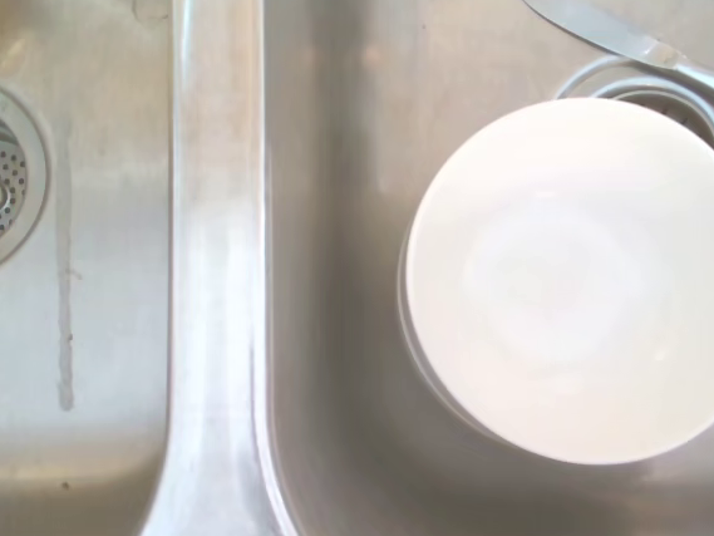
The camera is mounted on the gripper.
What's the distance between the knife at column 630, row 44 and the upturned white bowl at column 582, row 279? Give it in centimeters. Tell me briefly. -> Estimated: 15.3 centimetres.
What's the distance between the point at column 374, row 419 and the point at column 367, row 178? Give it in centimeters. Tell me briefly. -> Estimated: 13.0 centimetres.
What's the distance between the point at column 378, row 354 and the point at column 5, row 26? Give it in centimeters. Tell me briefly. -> Estimated: 27.3 centimetres.
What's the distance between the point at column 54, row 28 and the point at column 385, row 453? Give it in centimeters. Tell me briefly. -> Estimated: 29.4 centimetres.
